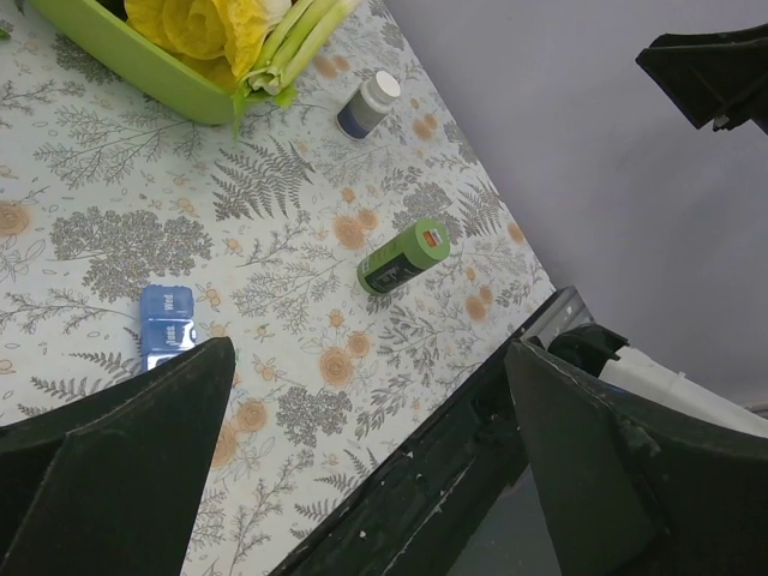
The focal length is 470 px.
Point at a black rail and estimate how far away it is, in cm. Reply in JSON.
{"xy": [456, 456], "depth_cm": 54.9}
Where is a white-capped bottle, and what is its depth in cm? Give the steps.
Position in the image: (369, 105)
Edge pixels: (346, 132), (393, 76)
Apparent size = √((393 - 346)² + (132 - 76)²) = 73 px
Actual size ≈ 9.2 cm
Distance = focal length · actual size / apparent size = 470 · 9.2 / 73 = 59.2 cm
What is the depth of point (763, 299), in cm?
67.7
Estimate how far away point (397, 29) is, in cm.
82.9
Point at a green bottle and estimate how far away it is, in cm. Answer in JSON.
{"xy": [403, 256], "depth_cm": 49.6}
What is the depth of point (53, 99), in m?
0.415
